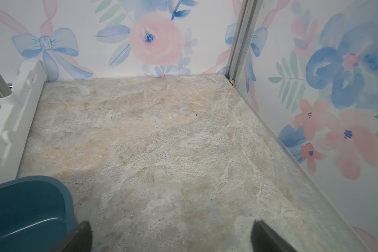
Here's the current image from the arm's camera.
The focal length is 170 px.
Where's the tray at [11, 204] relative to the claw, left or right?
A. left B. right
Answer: A
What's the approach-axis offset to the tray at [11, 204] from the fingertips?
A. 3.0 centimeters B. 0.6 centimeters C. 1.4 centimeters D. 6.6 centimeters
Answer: D
